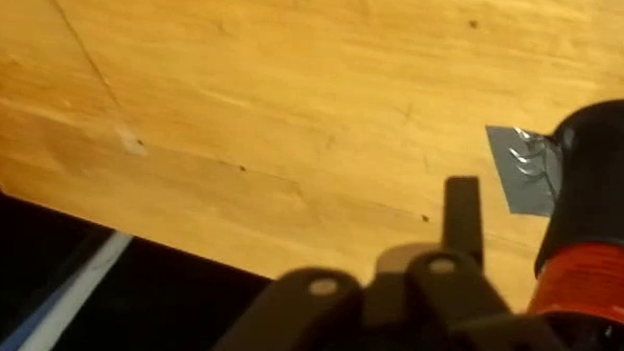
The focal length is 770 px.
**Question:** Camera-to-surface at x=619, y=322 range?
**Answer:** 273 mm.

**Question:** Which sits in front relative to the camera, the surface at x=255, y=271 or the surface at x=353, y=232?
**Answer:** The surface at x=353, y=232.

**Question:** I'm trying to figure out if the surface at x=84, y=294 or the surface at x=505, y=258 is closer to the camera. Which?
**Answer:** The surface at x=505, y=258.

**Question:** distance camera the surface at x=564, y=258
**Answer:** 303 mm.

